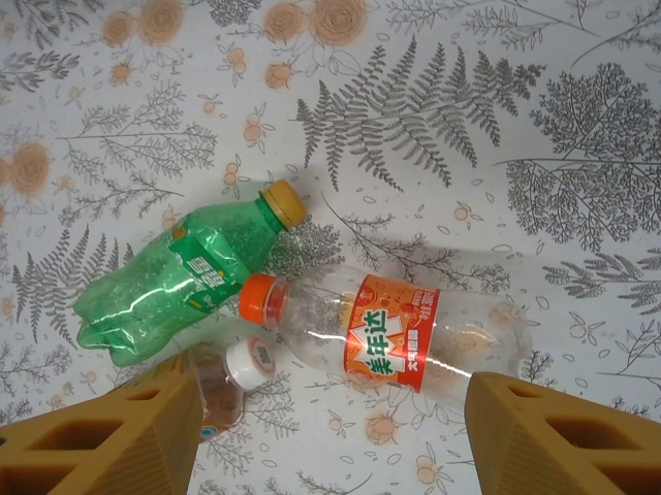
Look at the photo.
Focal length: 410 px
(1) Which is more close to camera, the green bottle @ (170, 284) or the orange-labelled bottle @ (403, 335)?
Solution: The orange-labelled bottle.
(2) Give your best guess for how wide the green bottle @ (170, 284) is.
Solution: About 5.7 centimetres.
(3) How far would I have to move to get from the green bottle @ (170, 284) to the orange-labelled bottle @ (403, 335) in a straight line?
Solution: About 13.8 centimetres.
